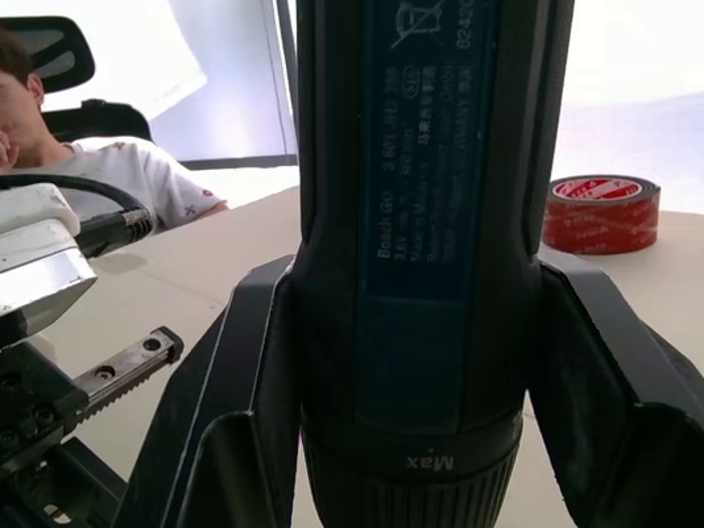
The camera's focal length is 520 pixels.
how far is point (x=340, y=59) from point (x=368, y=80) in real life
[m] Number only.
0.004
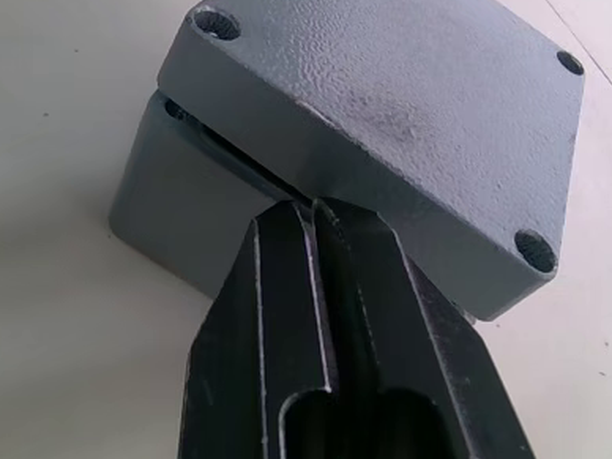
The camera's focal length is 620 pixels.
how far is point (x=210, y=317) from point (x=403, y=190) in real life
[m] Number only.
0.040
